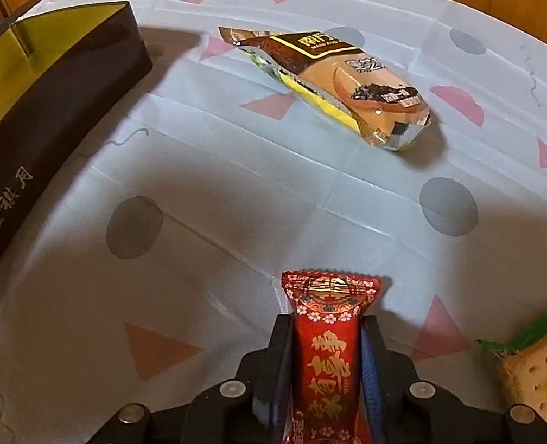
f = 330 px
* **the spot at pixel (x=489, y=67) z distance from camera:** 0.178m
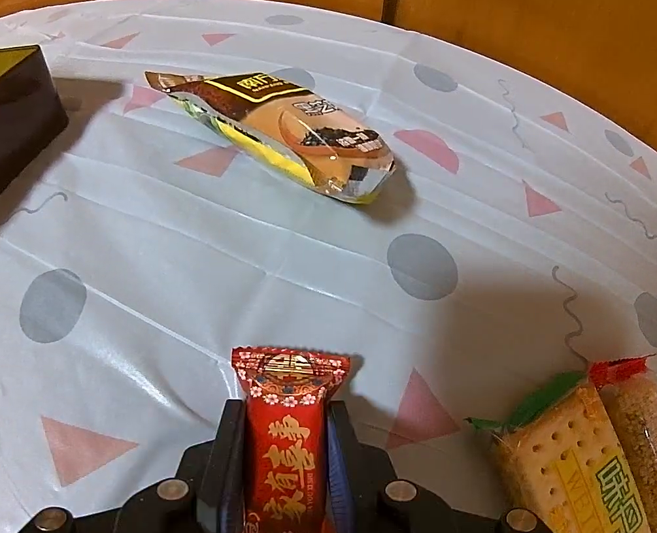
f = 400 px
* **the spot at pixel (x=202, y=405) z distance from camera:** 0.112m
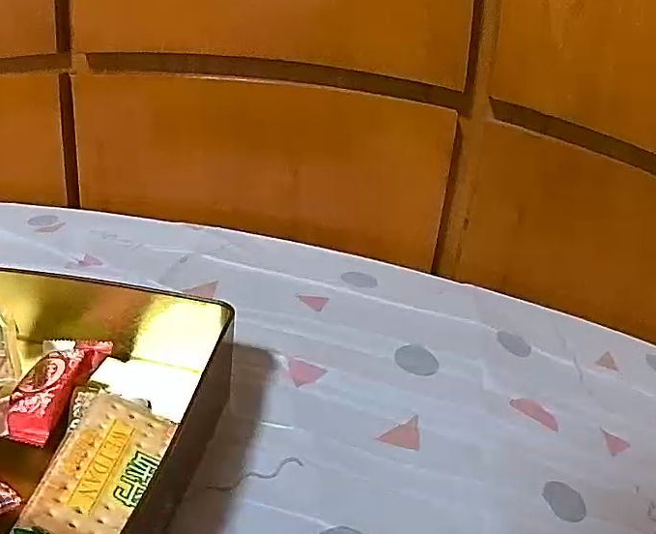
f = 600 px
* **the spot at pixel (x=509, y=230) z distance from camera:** 0.526m
